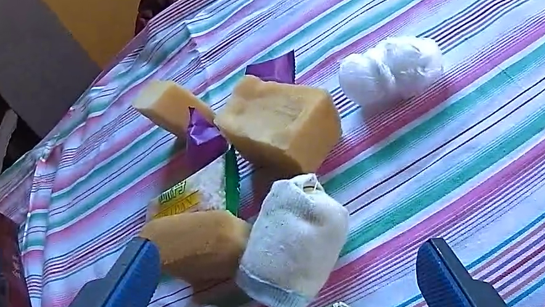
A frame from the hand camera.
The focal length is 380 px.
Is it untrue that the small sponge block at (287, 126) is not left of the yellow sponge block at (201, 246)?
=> no
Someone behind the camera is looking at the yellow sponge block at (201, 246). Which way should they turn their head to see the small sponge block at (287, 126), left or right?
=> right
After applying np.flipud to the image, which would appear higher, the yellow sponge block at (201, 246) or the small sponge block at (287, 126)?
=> the yellow sponge block
